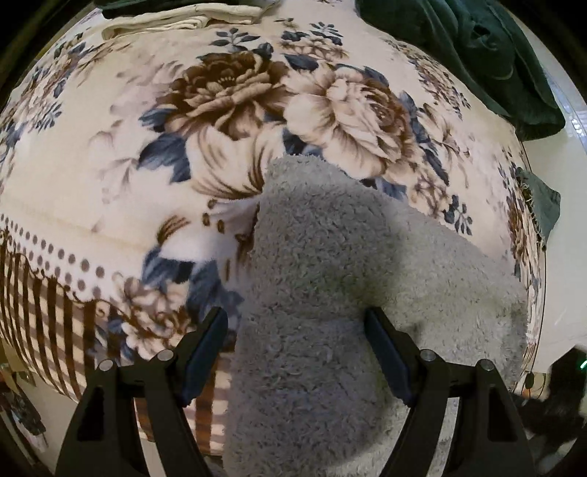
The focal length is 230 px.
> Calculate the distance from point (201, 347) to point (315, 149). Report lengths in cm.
I get 20.1 cm.
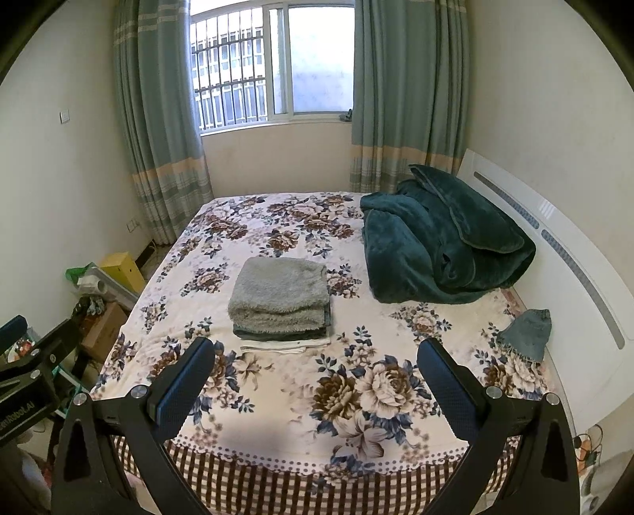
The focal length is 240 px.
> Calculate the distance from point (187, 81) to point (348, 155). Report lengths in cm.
I get 138.3 cm.
